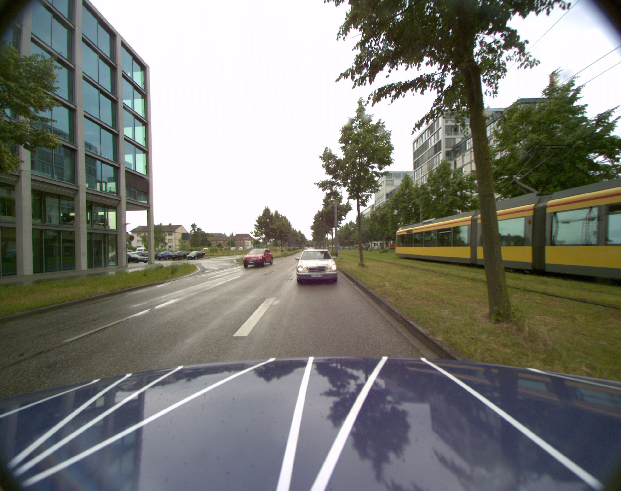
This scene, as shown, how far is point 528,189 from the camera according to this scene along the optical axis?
15.2 m

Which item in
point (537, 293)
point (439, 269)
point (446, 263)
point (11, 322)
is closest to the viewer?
point (11, 322)

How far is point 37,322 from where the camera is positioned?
5553 millimetres

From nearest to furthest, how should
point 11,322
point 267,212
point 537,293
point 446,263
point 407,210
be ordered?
point 11,322
point 537,293
point 446,263
point 407,210
point 267,212

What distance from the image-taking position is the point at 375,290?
7.11 m

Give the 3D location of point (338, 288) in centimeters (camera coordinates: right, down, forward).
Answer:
(108, 159, 868)

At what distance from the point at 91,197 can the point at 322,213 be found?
2506cm

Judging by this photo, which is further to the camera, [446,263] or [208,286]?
[446,263]

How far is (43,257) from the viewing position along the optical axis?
751 inches

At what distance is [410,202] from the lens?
1278 inches

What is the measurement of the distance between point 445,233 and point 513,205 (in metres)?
4.60

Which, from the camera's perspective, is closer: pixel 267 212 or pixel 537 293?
pixel 537 293

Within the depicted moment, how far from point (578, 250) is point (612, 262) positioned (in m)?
0.95

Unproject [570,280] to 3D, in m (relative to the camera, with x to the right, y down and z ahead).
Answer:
(9.45, 1.18, 7.96)

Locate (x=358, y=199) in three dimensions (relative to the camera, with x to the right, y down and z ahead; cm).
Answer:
(294, -303, 1362)

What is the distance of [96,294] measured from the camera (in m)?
8.11

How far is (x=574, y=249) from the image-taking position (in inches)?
292

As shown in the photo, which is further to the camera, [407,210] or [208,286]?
[407,210]

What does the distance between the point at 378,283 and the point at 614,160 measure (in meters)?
15.1

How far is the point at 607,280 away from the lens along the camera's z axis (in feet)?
21.6

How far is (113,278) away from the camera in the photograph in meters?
14.0

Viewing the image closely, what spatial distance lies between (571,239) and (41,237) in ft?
113

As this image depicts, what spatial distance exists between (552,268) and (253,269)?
16798 mm
